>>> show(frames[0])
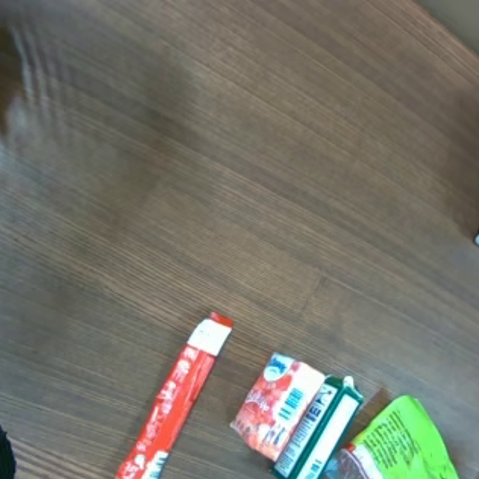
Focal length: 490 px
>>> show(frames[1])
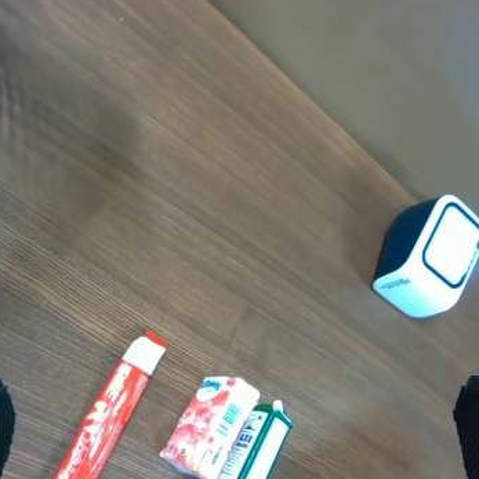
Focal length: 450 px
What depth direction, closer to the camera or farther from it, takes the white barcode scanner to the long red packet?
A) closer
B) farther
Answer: A)
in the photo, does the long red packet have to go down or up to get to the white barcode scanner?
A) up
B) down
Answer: A)
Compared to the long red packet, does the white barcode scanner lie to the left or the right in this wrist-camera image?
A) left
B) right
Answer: B)
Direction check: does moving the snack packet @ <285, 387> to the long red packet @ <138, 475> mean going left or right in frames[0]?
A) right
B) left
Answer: B)
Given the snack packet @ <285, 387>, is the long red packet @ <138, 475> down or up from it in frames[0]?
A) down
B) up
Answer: A)
